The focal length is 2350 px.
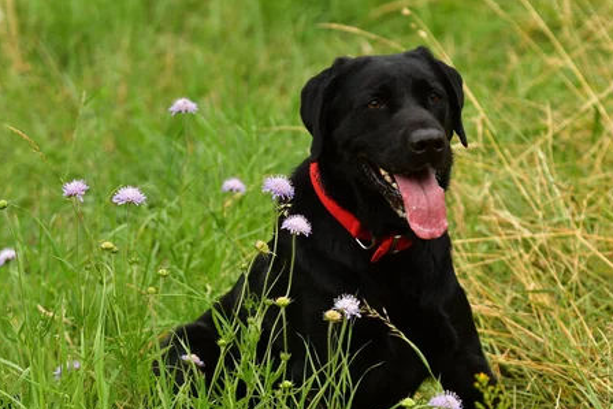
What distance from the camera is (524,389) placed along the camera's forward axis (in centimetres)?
723

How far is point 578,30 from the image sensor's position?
472 inches

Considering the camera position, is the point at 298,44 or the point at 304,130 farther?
the point at 298,44

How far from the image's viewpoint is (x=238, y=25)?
13.0 m

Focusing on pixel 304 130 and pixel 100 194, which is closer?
pixel 100 194

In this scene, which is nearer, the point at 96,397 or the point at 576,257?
the point at 96,397

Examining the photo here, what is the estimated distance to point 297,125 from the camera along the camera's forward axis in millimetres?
10333

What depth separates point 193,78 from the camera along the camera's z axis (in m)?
11.9

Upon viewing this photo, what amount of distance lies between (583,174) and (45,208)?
224 centimetres

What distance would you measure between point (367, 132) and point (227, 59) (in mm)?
6447

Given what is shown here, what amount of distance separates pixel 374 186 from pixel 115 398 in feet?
2.96

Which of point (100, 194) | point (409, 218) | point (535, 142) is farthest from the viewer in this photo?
point (535, 142)

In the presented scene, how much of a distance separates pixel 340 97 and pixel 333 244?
0.47 meters

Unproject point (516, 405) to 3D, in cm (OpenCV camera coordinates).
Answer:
(63, 60, 705)

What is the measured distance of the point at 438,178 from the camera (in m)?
6.14

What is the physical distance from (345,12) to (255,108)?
3.27 meters

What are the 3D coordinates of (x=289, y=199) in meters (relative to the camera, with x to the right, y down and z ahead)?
(-0.04, -0.01, 6.01)

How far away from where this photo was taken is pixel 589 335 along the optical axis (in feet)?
23.1

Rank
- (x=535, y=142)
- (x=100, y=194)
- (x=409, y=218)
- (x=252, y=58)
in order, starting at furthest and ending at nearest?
(x=252, y=58) > (x=535, y=142) > (x=100, y=194) > (x=409, y=218)

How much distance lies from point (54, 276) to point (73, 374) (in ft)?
7.51

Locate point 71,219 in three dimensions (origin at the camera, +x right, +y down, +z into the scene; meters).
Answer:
(-0.99, 0.06, 9.90)

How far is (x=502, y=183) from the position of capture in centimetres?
909

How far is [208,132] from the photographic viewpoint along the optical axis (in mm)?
9750
